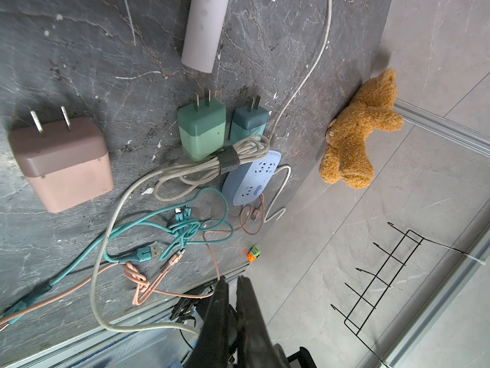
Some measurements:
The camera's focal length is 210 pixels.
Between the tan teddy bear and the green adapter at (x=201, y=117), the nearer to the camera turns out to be the green adapter.
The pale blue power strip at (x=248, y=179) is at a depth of 0.304 metres.
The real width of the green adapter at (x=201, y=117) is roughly 0.043 metres.
